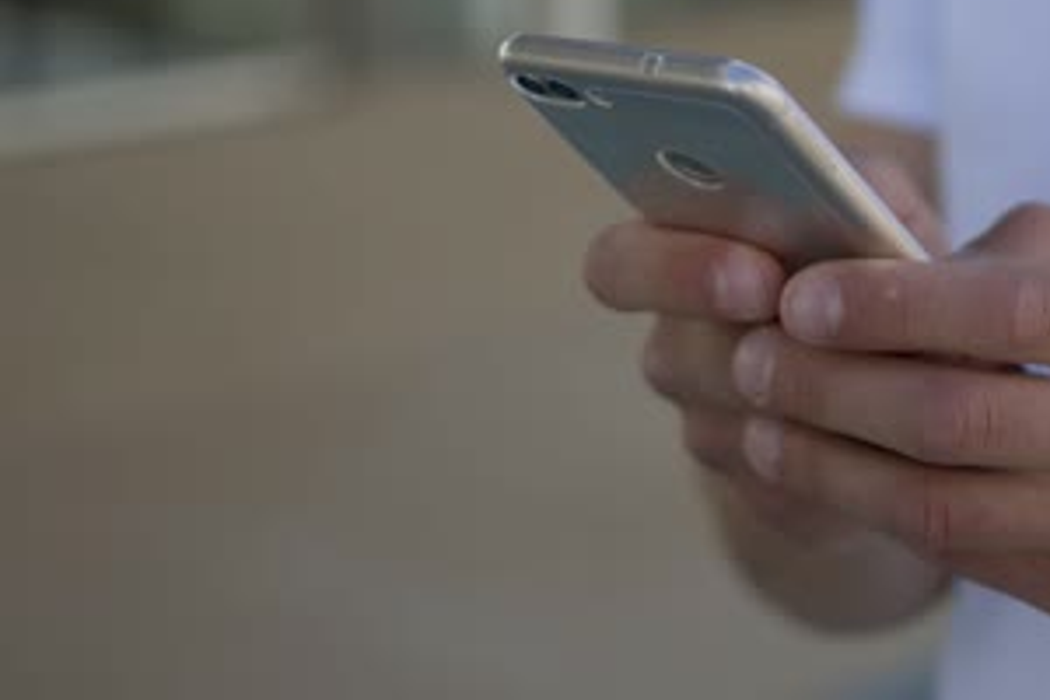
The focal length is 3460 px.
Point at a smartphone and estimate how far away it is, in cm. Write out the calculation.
Position in the image: (705, 148)
Edges: (502, 47), (925, 257)
Size in the image = sqrt((925 - 502)^2 + (257 - 47)^2) = 472 px
True size: about 10.5 cm
Distance = focal length * true size / size in the image = 3460 * 10.5 / 472 = 77.0 cm
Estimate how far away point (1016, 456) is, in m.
0.751
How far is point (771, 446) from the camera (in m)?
0.816
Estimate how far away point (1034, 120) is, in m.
0.961
